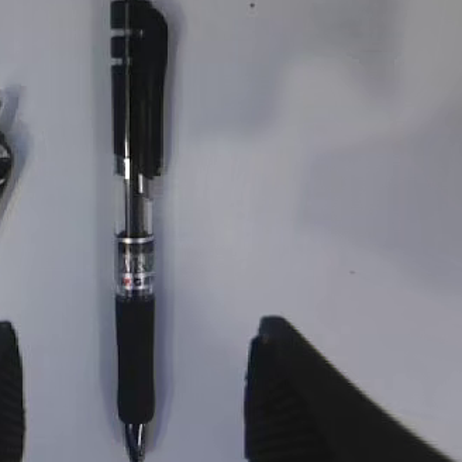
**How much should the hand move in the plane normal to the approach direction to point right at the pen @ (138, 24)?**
right by 0.4 cm, up by 3.7 cm

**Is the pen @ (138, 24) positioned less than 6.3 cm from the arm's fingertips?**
no

